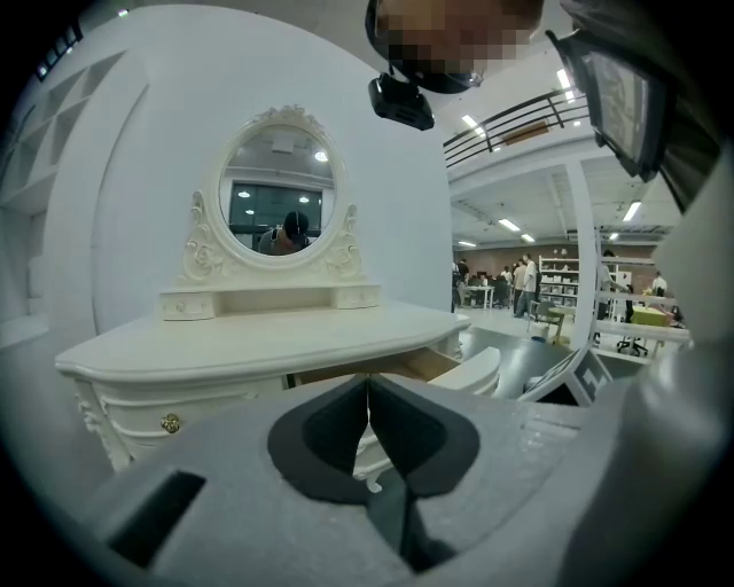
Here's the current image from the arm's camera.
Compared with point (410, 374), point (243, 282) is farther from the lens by 7 centimeters.
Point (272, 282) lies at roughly 56 centimeters from the camera.
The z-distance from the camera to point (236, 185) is 49 centimeters.
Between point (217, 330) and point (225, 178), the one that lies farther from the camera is point (225, 178).
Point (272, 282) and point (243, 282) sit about 10 centimeters from each other.
